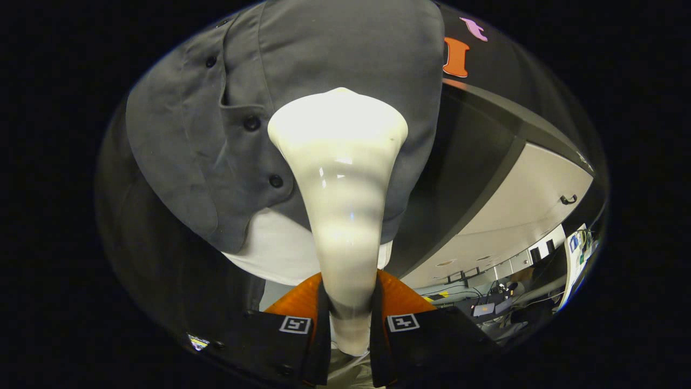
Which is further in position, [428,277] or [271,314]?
[428,277]

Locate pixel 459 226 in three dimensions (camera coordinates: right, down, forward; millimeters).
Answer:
(121, 31, 168)

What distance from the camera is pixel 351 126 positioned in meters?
0.104

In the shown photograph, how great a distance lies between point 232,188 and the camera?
0.180m

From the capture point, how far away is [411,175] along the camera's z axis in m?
0.176

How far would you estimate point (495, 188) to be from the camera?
0.357 feet

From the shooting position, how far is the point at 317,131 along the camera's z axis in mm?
105

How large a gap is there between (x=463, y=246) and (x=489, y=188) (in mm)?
167

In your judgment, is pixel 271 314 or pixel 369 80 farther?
pixel 369 80

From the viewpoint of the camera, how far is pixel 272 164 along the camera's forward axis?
0.158 metres

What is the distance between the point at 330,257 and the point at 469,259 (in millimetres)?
385

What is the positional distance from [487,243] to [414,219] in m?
0.154

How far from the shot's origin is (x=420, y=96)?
112 millimetres

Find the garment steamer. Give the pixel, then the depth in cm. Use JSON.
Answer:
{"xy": [343, 216], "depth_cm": 10.6}

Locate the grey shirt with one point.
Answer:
(334,65)

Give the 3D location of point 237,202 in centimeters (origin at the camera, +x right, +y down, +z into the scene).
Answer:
(-14.8, 0.1, 19.7)

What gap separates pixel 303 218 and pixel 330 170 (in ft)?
0.386

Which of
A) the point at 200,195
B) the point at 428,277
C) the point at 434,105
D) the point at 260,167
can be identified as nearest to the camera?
the point at 434,105

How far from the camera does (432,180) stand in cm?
19.7
